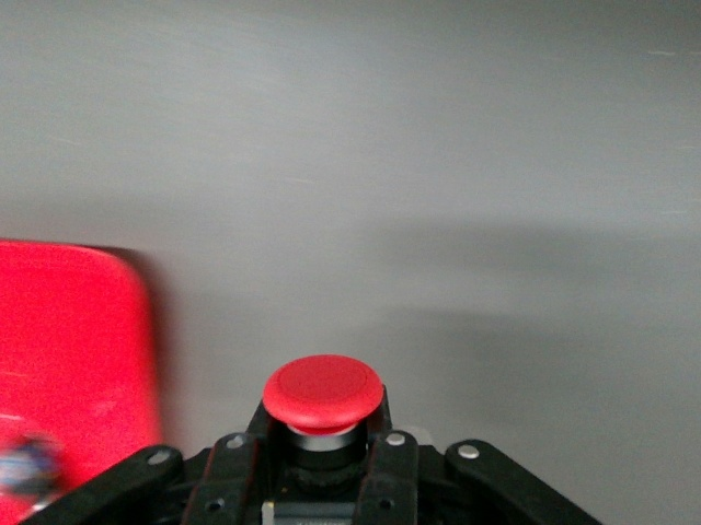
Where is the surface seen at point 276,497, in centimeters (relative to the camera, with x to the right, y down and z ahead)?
(-2.5, 7.3, 13.4)

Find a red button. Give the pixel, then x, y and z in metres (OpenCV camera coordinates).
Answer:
[323,391], at (-0.010, 0.039, 0.135)

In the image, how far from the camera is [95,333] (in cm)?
33.1

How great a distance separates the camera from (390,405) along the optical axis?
326 millimetres

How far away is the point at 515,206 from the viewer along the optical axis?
0.913 feet

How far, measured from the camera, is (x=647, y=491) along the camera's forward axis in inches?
12.66

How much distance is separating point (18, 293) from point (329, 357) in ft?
1.014

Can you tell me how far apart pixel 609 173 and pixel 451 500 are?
243 mm

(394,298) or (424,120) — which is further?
(394,298)

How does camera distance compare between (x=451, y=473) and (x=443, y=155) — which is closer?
(x=451, y=473)

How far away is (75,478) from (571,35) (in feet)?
1.681

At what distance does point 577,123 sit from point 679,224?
0.095 metres

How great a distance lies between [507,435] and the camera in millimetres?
323

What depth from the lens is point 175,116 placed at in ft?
0.935

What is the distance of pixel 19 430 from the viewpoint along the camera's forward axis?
1.181 feet

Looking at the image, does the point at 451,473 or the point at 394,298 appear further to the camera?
the point at 394,298

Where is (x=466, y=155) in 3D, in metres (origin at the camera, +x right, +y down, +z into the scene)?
(0.072, -0.072, 0.273)

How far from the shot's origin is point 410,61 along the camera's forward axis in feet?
0.861
